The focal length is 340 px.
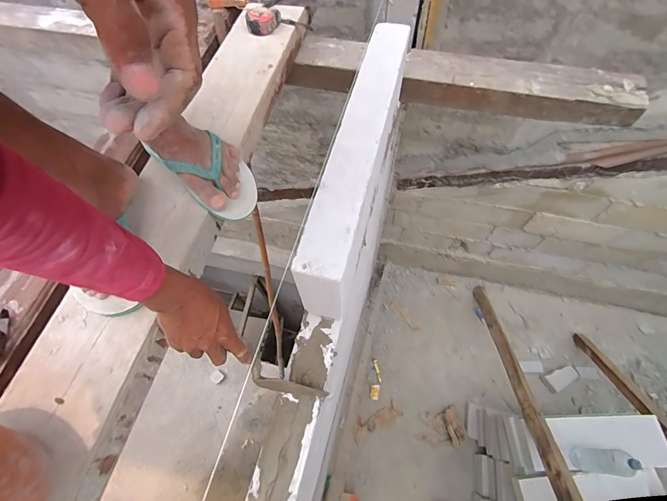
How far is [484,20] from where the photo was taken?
1.08 m

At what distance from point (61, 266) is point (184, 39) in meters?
0.24

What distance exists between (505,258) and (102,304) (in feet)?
7.52

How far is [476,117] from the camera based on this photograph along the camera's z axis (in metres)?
1.41

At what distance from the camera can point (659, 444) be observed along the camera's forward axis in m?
1.42

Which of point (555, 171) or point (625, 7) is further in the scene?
point (555, 171)

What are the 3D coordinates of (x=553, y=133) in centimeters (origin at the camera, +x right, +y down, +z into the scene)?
(90.1, -48.0, 139.0)

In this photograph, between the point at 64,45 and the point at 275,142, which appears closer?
the point at 64,45

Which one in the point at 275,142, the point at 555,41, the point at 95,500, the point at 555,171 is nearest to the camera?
the point at 95,500

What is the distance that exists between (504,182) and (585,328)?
4.650ft

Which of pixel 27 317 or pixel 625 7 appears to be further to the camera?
pixel 625 7

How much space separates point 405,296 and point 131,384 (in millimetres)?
2270

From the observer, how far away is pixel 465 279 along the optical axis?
2.56m

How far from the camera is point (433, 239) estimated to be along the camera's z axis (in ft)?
7.43

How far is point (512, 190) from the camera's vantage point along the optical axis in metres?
1.71

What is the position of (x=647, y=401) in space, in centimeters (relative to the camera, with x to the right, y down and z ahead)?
(184.7, 88.7, 199.3)

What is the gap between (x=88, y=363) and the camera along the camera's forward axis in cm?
44.9

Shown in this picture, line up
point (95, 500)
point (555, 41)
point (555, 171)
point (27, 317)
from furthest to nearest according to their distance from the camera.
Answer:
point (555, 171) → point (555, 41) → point (27, 317) → point (95, 500)

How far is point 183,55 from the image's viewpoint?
0.20 metres

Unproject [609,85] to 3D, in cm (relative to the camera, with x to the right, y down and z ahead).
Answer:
(63.7, -38.0, 78.2)

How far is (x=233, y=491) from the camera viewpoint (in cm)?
202.4

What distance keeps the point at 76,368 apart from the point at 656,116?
1.72 m

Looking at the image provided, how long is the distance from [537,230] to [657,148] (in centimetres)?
68.1
